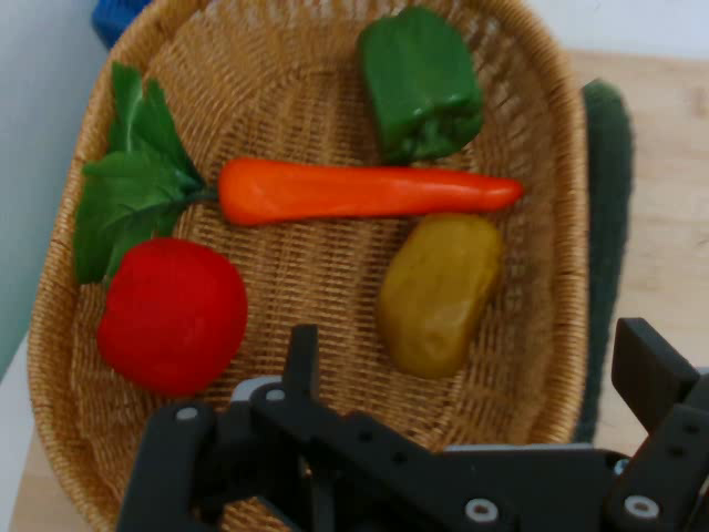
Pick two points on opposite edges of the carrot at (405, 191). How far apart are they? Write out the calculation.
Actual span ≈ 17.5 cm
Edges: (218, 191), (522, 191)
Span in the image = 522 - 218 = 304 px
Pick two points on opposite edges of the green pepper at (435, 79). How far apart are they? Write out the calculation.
Actual span ≈ 5.9 cm
Edges: (368, 95), (473, 71)
Span in the image = √((473 - 368)² + (95 - 71)²) = 108 px
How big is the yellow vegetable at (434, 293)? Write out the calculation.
Actual span ≈ 9.1 cm
Edges: (404, 371), (466, 215)
Span in the image = √((466 - 404)² + (371 - 215)²) = 168 px
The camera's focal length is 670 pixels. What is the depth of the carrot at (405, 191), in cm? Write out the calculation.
Depth = focal length × actual span / span in the image = 670 × 17.5 / 304 = 38.6 cm
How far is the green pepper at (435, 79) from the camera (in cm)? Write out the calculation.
Depth = focal length × actual span / span in the image = 670 × 5.9 / 108 = 36.6 cm
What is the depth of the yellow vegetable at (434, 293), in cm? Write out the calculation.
Depth = focal length × actual span / span in the image = 670 × 9.1 / 168 = 36.3 cm
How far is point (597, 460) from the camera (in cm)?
11.4
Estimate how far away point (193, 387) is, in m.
0.345
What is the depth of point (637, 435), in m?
0.372
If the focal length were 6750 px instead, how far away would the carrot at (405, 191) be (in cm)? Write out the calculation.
Depth = focal length × actual span / span in the image = 6750 × 17.5 / 304 = 388.6 cm
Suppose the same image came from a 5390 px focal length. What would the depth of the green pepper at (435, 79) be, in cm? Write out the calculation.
Depth = focal length × actual span / span in the image = 5390 × 5.9 / 108 = 294.5 cm
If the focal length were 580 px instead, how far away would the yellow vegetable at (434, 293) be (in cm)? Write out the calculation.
Depth = focal length × actual span / span in the image = 580 × 9.1 / 168 = 31.4 cm
